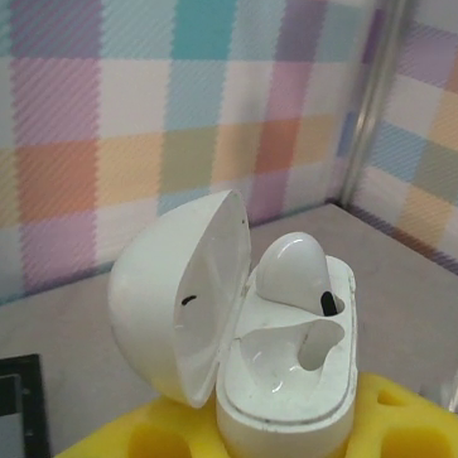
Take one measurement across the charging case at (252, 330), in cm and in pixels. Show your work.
Real span ≈ 4.3 cm
Edges: (159, 217), (345, 442)
Span in pixels = sqrt((345 - 159)^2 + (442 - 217)^2) = 292 px
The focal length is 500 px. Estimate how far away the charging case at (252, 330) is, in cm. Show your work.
Distance = focal length * real span / span in pixels = 500 * 4.3 / 292 = 7.4 cm
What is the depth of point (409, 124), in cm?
87.9
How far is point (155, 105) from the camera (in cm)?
58.7
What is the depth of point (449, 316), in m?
0.686
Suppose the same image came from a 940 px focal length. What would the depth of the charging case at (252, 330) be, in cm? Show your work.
Distance = focal length * real span / span in pixels = 940 * 4.3 / 292 = 13.8 cm
